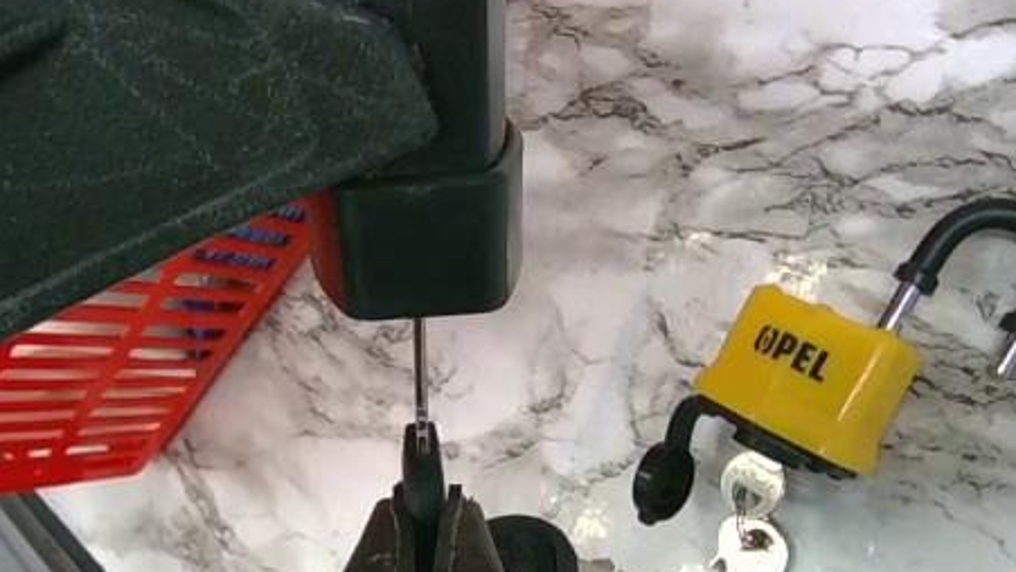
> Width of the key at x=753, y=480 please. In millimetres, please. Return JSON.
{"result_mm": 17}
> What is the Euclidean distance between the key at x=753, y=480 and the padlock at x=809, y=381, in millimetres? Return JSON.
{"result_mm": 33}
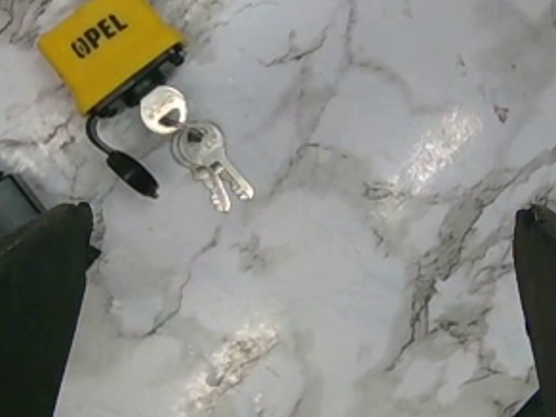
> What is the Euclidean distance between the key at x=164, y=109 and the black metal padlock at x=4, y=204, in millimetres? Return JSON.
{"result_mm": 69}
